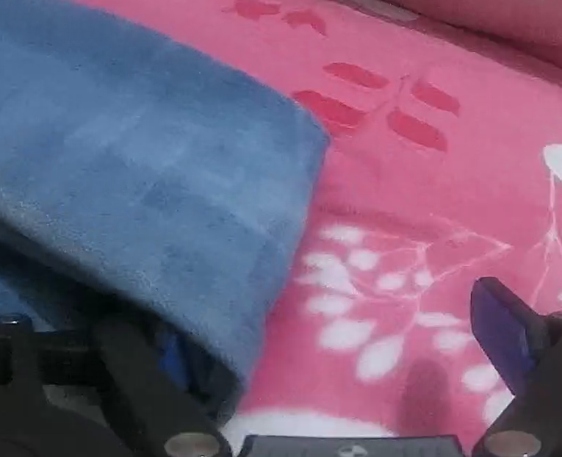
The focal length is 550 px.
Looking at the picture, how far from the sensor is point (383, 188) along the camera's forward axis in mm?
264

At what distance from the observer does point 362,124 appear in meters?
0.336

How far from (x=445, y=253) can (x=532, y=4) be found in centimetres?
45.8

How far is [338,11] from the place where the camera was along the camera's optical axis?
54.4 centimetres

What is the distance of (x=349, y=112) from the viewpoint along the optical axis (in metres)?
0.343

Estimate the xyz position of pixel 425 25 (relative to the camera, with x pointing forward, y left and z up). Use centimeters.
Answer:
(60.6, -17.0, 24.1)

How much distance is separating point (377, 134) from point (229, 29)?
148 mm

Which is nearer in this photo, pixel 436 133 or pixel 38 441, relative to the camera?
pixel 38 441

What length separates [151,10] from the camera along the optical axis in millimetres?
375

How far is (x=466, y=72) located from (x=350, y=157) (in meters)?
0.291

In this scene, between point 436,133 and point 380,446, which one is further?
point 436,133

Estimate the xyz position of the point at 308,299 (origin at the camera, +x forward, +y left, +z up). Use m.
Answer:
(0.182, -0.009, -0.024)

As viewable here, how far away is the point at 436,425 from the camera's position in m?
0.153

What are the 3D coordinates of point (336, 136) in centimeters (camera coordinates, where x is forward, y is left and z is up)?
(30.7, -3.1, 5.2)

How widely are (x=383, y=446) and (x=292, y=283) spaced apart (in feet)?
0.412

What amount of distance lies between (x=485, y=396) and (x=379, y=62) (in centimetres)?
34.4

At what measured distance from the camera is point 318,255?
20.3 centimetres

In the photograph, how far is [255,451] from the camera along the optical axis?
6.1 cm

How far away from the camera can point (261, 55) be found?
1.212 ft

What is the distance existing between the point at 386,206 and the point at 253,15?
27.0 cm
